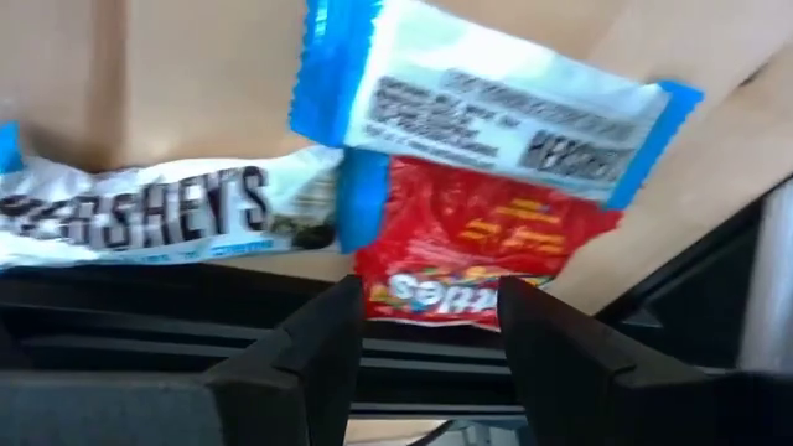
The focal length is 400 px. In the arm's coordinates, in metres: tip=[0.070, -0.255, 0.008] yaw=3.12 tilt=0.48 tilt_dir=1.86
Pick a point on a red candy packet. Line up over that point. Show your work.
Red candy packet: at (477, 253)
Going straight down, the gripper lands at: (431, 277)
Error right in the picture ~ 0.012 m
Error up in the picture ~ 0.008 m
Picture right, in the arm's axes = (cos(yaw), sin(yaw)) = (cos(3.12), sin(3.12)) = (-1.000, 0.022)
Picture up, in the arm's axes = (-sin(yaw), cos(yaw)) = (-0.022, -1.000)
Move = error right * picture right + error up * picture up = 0.012 * (-1.000, 0.022) + 0.008 * (-0.022, -1.000) = (-0.012, -0.008) m
Goal = tip + move = (0.070, -0.255) + (-0.012, -0.008) = (0.058, -0.263) m
Length of the move = sqrt((-0.012)**2 + (-0.008)**2) = 0.014 m
Lined up already (within 0.02 m)? 0.014 < 0.02, so yes
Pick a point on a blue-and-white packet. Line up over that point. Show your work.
Blue-and-white packet: at (496, 113)
Going straight down, the gripper lands at: (431, 277)
Error right in the picture ~ 0.011 m
Error up in the picture ~ 0.050 m
Picture right, in the arm's axes = (cos(yaw), sin(yaw)) = (cos(3.12), sin(3.12)) = (-1.000, 0.022)
Picture up, in the arm's axes = (-sin(yaw), cos(yaw)) = (-0.022, -1.000)
Move = error right * picture right + error up * picture up = 0.011 * (-1.000, 0.022) + 0.050 * (-0.022, -1.000) = (-0.012, -0.050) m
Goal = tip + move = (0.070, -0.255) + (-0.012, -0.050) = (0.058, -0.305) m
Length of the move = sqrt((-0.012)**2 + (-0.050)**2) = 0.051 m
Lined up already (within 0.02 m)? 0.051 >= 0.02, so no
